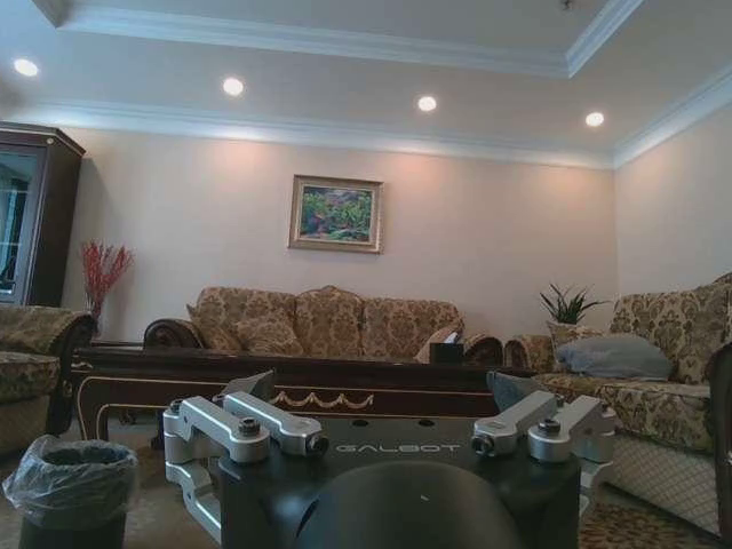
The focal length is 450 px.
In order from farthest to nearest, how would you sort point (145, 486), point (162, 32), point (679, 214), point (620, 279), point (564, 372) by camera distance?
point (620, 279) → point (679, 214) → point (162, 32) → point (564, 372) → point (145, 486)

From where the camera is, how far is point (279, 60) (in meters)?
2.961

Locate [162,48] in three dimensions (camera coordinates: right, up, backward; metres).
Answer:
(-1.286, 1.492, -2.882)

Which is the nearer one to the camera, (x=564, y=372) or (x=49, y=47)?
(x=564, y=372)

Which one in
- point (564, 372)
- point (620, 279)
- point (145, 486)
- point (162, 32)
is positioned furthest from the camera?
point (620, 279)

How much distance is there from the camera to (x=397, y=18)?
268.4 centimetres

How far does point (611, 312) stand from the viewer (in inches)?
144.67

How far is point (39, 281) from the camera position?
3116 millimetres

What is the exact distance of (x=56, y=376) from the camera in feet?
6.317

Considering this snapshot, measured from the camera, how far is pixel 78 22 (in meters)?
2.723

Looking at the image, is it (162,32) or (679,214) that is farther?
(679,214)

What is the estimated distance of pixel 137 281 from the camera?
3.450m

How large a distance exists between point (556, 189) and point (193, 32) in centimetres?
307.1

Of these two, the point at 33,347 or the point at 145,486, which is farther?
the point at 33,347

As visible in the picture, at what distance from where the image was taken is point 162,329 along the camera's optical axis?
8.526 feet

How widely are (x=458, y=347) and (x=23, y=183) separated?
10.616 feet

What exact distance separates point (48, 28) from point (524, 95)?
10.394 ft

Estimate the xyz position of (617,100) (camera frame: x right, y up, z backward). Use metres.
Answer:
(1.871, 1.297, -3.232)

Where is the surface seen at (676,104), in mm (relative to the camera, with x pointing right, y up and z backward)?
(2308, 1266, -3234)

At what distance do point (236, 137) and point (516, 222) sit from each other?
2.465m

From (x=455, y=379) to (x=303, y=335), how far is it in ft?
5.853

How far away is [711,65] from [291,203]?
9.924 ft

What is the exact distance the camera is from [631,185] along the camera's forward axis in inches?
147.03
